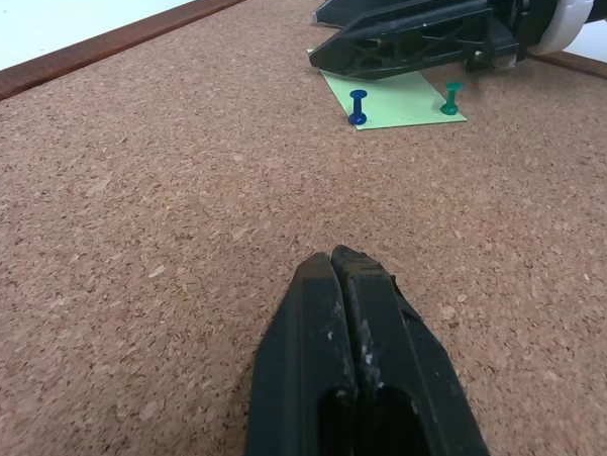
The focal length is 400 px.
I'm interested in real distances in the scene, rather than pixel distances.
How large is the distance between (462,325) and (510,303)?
1.7 centimetres

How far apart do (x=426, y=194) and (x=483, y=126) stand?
0.06 m

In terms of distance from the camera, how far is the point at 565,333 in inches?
4.06

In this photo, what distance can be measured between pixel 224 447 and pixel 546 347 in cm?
8.1

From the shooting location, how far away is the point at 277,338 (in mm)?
70

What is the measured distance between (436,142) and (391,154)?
0.90 inches

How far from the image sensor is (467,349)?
97 millimetres

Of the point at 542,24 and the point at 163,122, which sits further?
the point at 542,24

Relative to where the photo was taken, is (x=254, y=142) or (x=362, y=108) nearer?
(x=254, y=142)

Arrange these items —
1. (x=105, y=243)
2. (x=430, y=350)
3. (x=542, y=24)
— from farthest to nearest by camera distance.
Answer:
(x=542, y=24) → (x=105, y=243) → (x=430, y=350)

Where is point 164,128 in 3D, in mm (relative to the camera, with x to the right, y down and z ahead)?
(-52, -37, 149)

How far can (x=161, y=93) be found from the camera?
167mm

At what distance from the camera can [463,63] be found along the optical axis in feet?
0.70

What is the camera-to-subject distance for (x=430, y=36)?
16.9 centimetres

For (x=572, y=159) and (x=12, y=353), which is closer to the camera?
(x=12, y=353)

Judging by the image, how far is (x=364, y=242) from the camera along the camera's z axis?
119 mm

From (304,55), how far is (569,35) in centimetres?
12.5

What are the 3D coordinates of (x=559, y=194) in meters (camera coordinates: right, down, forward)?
(0.092, -0.012, 0.143)

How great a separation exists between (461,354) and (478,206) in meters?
0.06

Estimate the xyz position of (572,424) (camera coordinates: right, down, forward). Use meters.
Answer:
(0.059, 0.044, 0.087)

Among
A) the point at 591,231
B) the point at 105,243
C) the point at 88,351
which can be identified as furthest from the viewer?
the point at 591,231

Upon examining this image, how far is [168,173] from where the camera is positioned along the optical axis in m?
0.13

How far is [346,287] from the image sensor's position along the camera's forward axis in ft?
0.26
